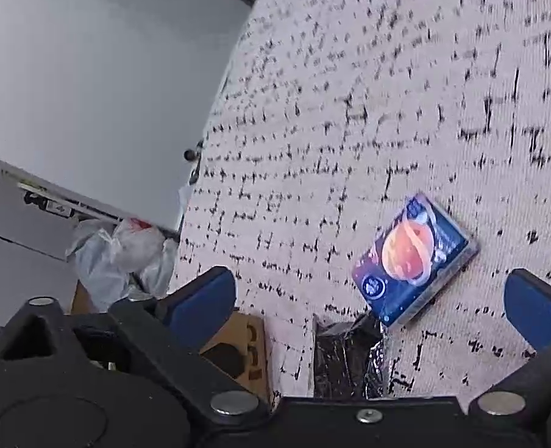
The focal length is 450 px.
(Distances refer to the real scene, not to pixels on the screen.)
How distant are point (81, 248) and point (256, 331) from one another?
1.371 m

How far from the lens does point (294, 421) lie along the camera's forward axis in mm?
59

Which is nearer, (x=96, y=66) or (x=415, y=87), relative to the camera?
(x=415, y=87)

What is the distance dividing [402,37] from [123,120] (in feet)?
4.052

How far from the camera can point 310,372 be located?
1.092ft

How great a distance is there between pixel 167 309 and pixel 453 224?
18.2 centimetres

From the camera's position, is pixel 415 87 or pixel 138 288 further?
pixel 138 288

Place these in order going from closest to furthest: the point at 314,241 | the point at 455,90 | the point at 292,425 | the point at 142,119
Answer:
the point at 292,425 → the point at 455,90 → the point at 314,241 → the point at 142,119

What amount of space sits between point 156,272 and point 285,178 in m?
1.163

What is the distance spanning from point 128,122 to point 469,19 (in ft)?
4.277

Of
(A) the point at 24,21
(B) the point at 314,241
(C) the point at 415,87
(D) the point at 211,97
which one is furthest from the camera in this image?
(D) the point at 211,97

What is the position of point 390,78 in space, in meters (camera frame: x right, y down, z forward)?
(0.088, -0.113, 0.335)

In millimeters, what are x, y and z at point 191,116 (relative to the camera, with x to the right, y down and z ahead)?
(-300, -361, 1536)

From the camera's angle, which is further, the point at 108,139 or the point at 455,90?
the point at 108,139

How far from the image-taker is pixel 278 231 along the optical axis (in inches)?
16.28

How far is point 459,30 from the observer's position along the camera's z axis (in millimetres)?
287

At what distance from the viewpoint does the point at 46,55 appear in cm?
122.5

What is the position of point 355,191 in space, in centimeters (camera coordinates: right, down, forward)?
(5.9, -2.4, 33.5)

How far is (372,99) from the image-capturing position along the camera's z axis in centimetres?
34.7

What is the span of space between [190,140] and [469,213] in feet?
4.543

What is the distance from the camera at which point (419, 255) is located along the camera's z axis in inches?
9.63

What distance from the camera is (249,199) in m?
0.475

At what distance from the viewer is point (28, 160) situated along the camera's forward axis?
1.236 m
